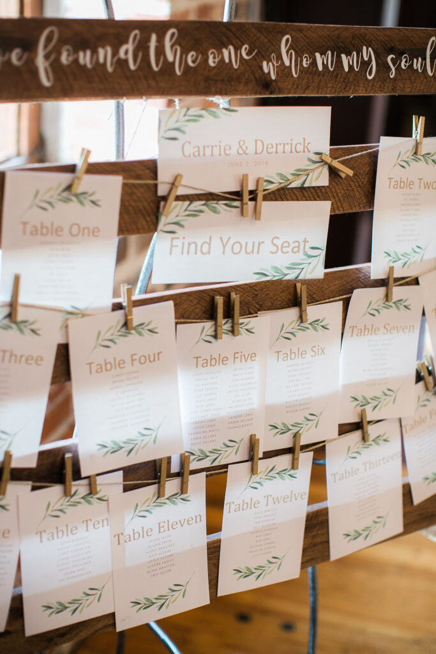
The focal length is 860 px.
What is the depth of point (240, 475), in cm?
99.2
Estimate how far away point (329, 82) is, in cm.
92.6
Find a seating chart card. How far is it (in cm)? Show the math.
Location: (240, 242)
Opposite edges: (156, 247), (325, 237)
Apparent span = sqrt((325 - 156)**2 + (247 - 237)**2) = 169 px
Physical span ~ 18.1 cm
Depth = focal length * physical span / apparent span = 860 * 18.1 / 169 = 92.1 cm
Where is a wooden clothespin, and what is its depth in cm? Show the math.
Location: (15, 299)
Opposite edges: (13, 322), (16, 274)
Apparent span = sqrt((16 - 13)**2 + (322 - 274)**2) = 48 px
Physical span ~ 4.5 cm
Depth = focal length * physical span / apparent span = 860 * 4.5 / 48 = 80.6 cm
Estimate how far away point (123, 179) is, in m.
0.858
